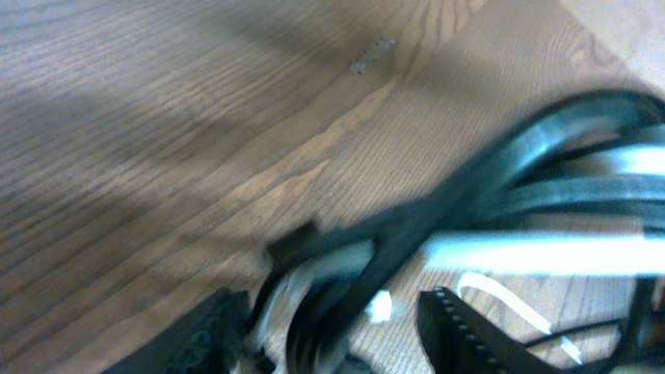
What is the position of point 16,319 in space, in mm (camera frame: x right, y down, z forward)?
(-152, 63, 159)

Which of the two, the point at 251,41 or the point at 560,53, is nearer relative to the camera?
the point at 251,41

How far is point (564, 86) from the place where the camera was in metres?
0.498

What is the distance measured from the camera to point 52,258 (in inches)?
6.84

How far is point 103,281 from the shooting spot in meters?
0.178

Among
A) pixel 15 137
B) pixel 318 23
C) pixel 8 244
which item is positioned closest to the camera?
pixel 8 244

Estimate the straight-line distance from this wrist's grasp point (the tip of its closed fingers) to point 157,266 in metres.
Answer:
0.139

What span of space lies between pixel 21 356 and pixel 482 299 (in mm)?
292

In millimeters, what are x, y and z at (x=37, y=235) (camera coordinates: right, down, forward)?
(-156, 25, 175)

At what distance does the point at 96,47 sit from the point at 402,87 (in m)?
0.260

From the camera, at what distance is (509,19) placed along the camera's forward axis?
0.519 metres

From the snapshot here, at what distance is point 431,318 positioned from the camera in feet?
0.246

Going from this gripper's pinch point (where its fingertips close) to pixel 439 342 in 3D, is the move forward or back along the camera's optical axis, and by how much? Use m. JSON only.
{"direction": "back", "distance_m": 0.026}

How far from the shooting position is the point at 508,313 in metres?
0.279

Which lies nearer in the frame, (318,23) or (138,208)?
(138,208)

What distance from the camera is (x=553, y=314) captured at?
11.79 inches

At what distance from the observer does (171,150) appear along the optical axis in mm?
223

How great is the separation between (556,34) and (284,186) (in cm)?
58.6

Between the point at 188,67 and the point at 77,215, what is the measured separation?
0.130 meters

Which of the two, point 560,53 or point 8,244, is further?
point 560,53

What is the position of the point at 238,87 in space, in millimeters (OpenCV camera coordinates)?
(-76, -78, 264)

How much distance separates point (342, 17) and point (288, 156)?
18.8 centimetres

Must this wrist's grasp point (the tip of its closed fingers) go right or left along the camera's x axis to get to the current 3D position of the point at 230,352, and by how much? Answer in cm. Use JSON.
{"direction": "left", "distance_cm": 2.1}

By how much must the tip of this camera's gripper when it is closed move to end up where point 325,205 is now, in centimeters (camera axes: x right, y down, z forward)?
(-0.6, -2.1, 15.7)

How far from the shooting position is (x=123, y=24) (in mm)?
246

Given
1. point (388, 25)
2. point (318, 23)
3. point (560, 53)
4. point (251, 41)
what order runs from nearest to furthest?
point (251, 41) < point (318, 23) < point (388, 25) < point (560, 53)

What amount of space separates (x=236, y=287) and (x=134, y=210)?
0.248ft
